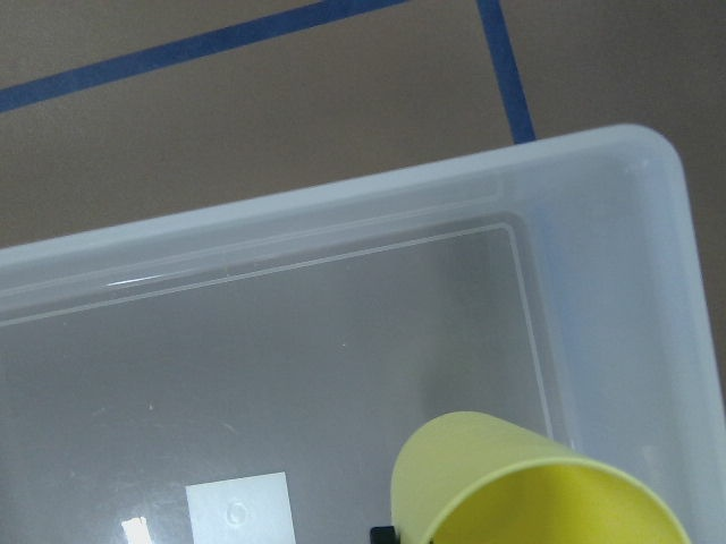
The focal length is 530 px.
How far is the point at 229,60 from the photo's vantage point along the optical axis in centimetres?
23.3

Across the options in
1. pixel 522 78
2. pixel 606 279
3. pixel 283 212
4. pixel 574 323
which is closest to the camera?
pixel 283 212

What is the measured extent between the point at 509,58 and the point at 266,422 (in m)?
0.194

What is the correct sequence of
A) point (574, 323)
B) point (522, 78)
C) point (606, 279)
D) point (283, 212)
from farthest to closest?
point (522, 78) > point (574, 323) > point (606, 279) > point (283, 212)

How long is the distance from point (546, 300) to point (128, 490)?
7.93 inches

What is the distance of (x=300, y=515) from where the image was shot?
23.4 centimetres

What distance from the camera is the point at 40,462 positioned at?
234mm

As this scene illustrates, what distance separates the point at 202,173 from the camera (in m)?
0.234

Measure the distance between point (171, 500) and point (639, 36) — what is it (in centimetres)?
29.2

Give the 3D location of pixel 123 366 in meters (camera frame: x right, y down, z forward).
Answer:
(-0.106, 0.040, 0.233)

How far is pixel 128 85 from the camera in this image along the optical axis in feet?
0.765

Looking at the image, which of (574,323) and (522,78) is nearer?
(574,323)

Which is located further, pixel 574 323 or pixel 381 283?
pixel 381 283

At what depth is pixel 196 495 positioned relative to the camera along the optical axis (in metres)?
0.234

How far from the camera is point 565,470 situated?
0.615 feet

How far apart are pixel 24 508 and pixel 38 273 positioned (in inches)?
5.50

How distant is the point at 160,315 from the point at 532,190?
164mm

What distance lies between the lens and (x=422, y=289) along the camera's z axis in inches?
9.15

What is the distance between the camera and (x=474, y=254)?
0.232 metres

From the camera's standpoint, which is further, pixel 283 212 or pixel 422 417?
pixel 422 417

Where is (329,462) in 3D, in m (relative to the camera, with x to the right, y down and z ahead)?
(-0.015, 0.083, 0.234)

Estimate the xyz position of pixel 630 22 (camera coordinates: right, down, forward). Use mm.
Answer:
(118, -112, 232)

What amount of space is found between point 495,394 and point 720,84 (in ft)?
0.558
